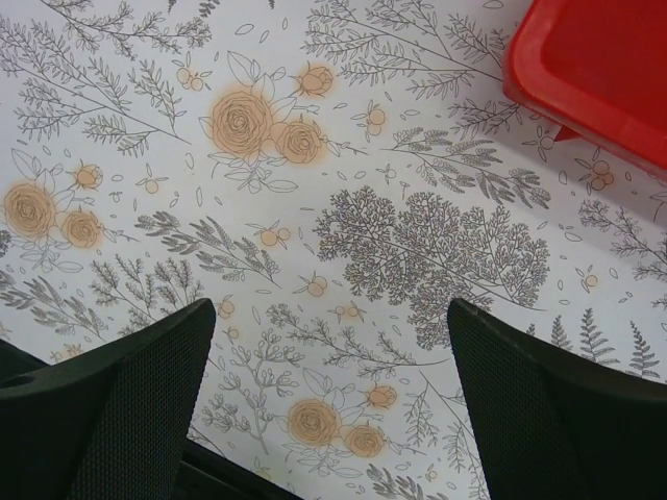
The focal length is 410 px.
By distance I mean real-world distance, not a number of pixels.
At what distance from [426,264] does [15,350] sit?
0.325 m

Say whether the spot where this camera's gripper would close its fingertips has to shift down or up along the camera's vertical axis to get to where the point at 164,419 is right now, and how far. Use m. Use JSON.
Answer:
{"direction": "down", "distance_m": 0.024}

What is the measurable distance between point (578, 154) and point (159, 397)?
0.869 feet

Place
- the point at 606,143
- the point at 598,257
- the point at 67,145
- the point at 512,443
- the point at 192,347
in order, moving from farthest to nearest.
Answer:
the point at 67,145
the point at 598,257
the point at 606,143
the point at 192,347
the point at 512,443

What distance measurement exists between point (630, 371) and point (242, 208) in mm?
286

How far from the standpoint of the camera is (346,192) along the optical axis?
0.270m

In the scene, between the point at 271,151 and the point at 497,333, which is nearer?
the point at 497,333

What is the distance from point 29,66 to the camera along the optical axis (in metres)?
0.275

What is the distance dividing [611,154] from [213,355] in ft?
0.982

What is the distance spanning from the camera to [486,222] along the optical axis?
0.870 ft

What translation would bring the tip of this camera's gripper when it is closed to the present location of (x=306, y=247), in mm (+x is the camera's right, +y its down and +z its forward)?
(-17, -24, 131)

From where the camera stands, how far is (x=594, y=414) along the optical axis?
0.065 m

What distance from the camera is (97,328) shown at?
30.9 centimetres

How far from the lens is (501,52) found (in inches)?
9.63

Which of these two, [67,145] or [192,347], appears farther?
[67,145]

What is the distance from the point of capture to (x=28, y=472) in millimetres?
62

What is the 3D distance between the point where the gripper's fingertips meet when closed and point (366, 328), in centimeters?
14.4

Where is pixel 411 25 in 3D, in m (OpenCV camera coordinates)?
(0.047, -0.139, 0.247)

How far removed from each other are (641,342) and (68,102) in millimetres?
420

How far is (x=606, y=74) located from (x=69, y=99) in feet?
1.126

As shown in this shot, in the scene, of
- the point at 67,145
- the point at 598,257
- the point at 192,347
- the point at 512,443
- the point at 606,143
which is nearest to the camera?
the point at 512,443

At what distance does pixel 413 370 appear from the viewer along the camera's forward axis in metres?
0.290

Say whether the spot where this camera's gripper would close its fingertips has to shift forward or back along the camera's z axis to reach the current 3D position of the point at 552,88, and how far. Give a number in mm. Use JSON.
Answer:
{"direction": "forward", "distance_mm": 25}

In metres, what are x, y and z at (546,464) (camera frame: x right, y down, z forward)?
(0.042, 0.041, 0.080)

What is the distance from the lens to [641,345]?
0.271 meters

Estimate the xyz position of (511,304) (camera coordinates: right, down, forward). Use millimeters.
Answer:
(119, 34, 274)

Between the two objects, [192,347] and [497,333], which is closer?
[497,333]
